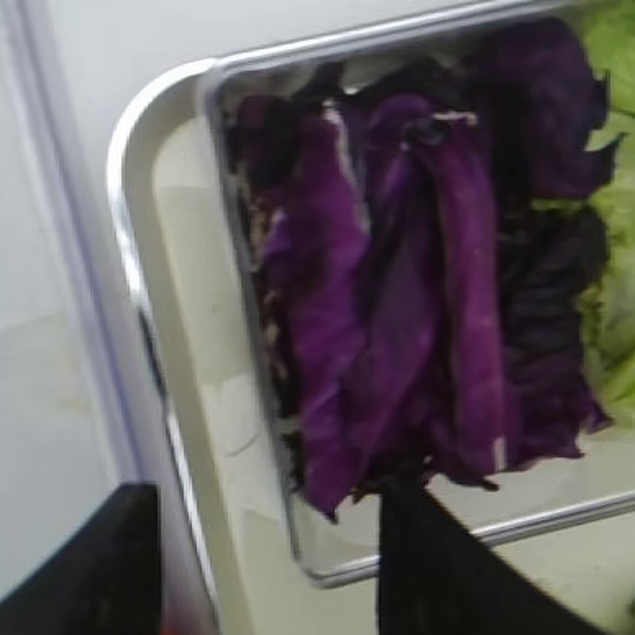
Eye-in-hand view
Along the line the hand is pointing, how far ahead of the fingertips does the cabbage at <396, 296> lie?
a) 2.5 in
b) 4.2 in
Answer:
b
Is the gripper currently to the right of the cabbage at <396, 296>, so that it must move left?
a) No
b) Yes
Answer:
a
